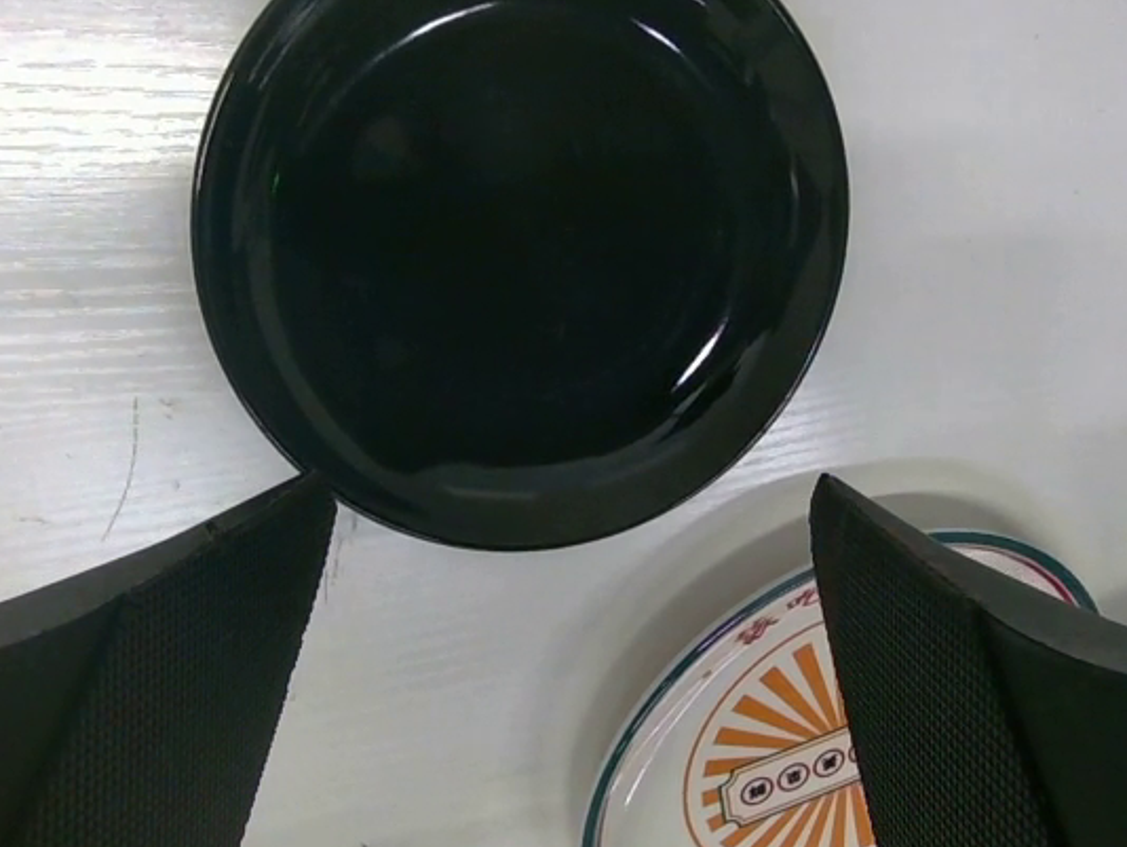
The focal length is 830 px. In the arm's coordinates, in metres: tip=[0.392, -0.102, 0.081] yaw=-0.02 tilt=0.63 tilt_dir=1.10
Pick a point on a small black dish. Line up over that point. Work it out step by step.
Small black dish: at (522, 197)
Going straight down, the gripper lands at: (503, 392)
Error right in the picture ≈ 0.006 m
Error up in the picture ≈ 0.046 m
Picture right, in the arm's axes = (cos(yaw), sin(yaw)) = (cos(-0.02), sin(-0.02)) = (1.000, -0.020)
Picture up, in the arm's axes = (-sin(yaw), cos(yaw)) = (0.020, 1.000)
Move = error right * picture right + error up * picture up = 0.006 * (1.000, -0.020) + 0.046 * (0.020, 1.000) = (0.007, 0.046) m
Target = tip + move = (0.392, -0.102) + (0.007, 0.046) = (0.399, -0.056) m
Length of the move = sqrt(0.007^2 + 0.046^2) = 0.047 m
Lined up already (within 0.02 m)? 0.047 >= 0.02, so no
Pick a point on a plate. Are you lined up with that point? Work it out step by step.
Plate: at (729, 795)
Going straight down, the gripper lands at: (503, 392)
Error right in the picture ≈ 0.076 m
Error up in the picture ≈ -0.158 m
Picture right, in the arm's axes = (cos(yaw), sin(yaw)) = (cos(-0.02), sin(-0.02)) = (1.000, -0.020)
Picture up, in the arm's axes = (-sin(yaw), cos(yaw)) = (0.020, 1.000)
Move = error right * picture right + error up * picture up = 0.076 * (1.000, -0.020) + (-0.158) * (0.020, 1.000) = (0.073, -0.160) m
Target = tip + move = (0.392, -0.102) + (0.073, -0.160) = (0.465, -0.262) m
Length of the move = sqrt(0.073^2 + (-0.160)^2) = 0.176 m
Lined up (within 0.02 m)? 0.176 >= 0.02, so no
